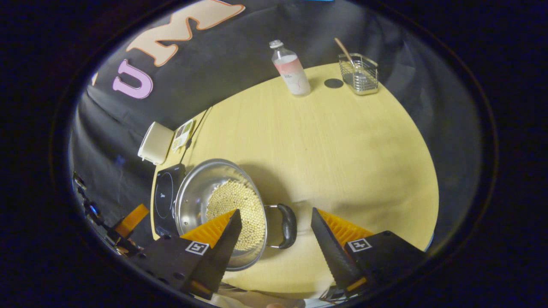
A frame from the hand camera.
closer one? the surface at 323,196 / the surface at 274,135 surface at 323,196
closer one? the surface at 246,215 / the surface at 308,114 surface at 246,215
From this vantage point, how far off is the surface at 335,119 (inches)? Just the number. 10.8
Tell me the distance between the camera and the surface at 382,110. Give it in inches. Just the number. 8.9
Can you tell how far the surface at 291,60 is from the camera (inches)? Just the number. 9.3
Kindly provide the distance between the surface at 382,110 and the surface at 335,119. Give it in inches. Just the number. 5.0
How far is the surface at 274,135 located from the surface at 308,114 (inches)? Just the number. 4.1
